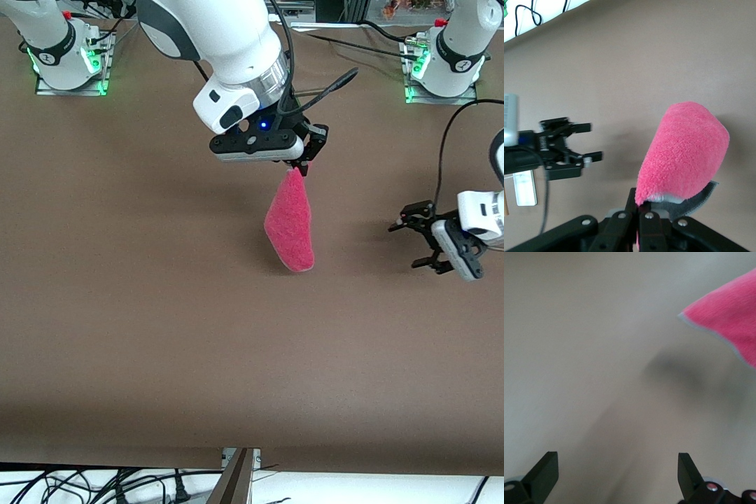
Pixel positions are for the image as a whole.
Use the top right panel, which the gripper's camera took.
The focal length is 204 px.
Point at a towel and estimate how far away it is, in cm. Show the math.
Location: (686, 152)
Opposite edges: (650, 146), (714, 174)
Size in the image = √((714 - 650)² + (174 - 146)²) = 70 px
Physical size ≈ 6.1 cm
Depth = focal length · physical size / size in the image = 204 · 6.1 / 70 = 17.8 cm
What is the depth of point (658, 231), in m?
0.100
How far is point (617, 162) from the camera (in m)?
0.619
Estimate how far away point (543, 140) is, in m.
0.410
